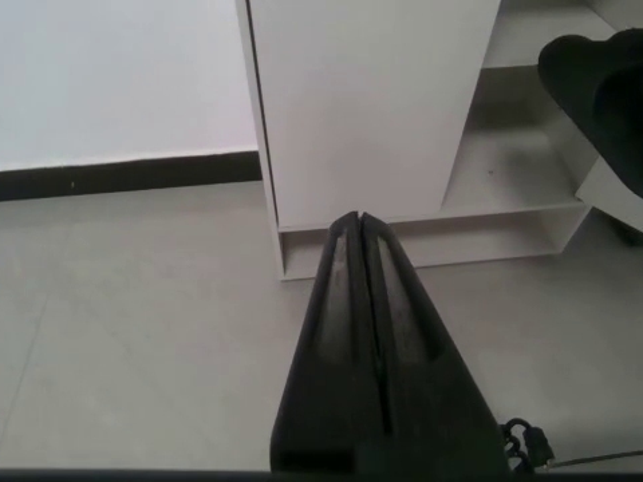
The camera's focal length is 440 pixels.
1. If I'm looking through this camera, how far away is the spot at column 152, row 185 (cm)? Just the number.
73.3
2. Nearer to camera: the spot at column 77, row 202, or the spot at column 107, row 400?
spot at column 107, row 400
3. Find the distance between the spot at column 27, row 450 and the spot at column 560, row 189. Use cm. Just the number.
77.4
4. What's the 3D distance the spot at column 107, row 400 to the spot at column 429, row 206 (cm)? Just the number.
48.3
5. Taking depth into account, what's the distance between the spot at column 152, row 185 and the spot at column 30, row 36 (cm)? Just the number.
25.8
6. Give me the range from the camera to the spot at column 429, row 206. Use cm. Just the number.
56.4
